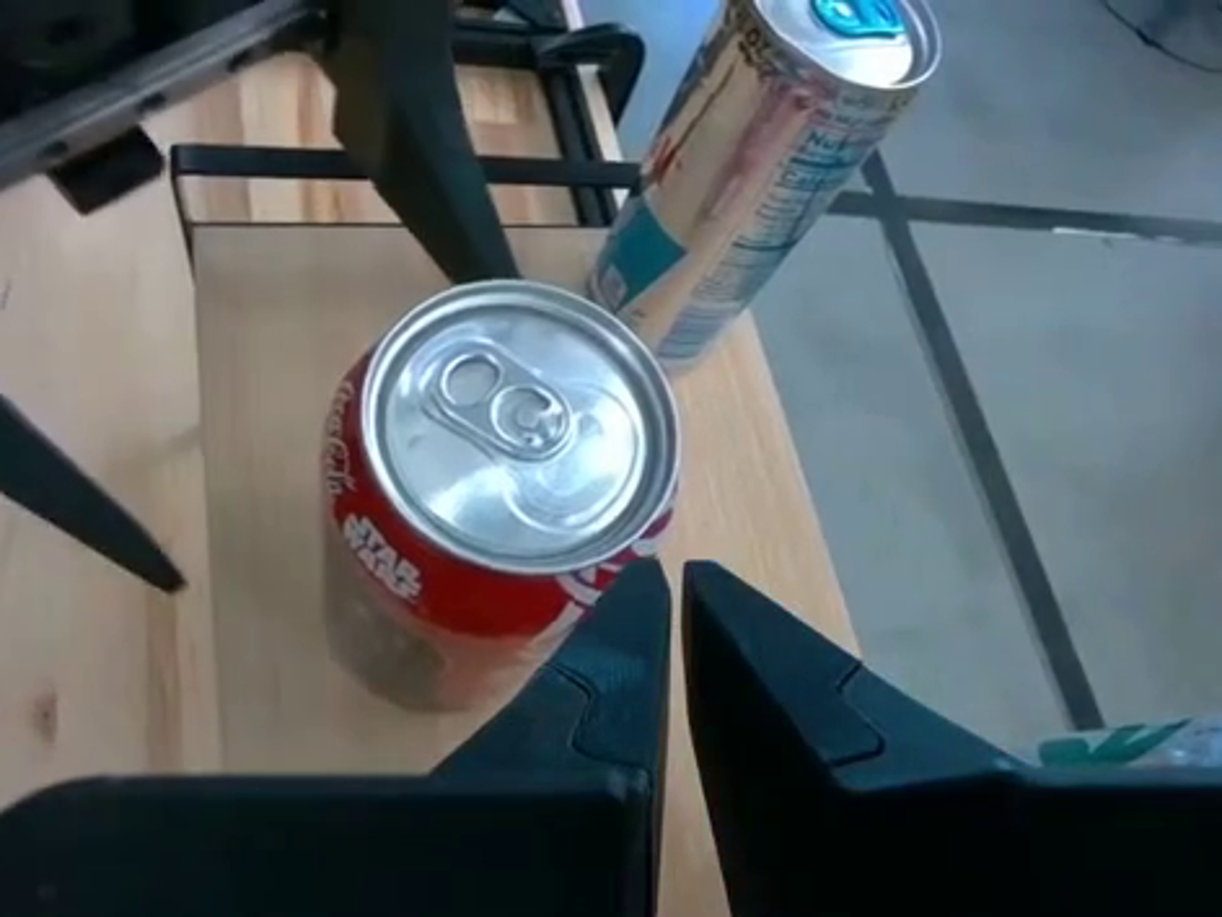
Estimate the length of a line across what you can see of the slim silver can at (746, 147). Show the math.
Actual span: about 5.0 cm
Edge pixels: (677, 96), (826, 208)
Span in pixels = sqrt((826 - 677)^2 + (208 - 96)^2) = 186 px
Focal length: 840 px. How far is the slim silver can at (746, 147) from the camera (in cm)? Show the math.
Distance = focal length * actual span / span in pixels = 840 * 5.0 / 186 = 22.6 cm
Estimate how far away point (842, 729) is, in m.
0.064
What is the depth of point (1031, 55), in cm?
239.0
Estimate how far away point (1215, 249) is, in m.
2.257
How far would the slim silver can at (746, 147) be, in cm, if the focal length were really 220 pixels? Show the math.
Distance = focal length * actual span / span in pixels = 220 * 5.0 / 186 = 5.9 cm
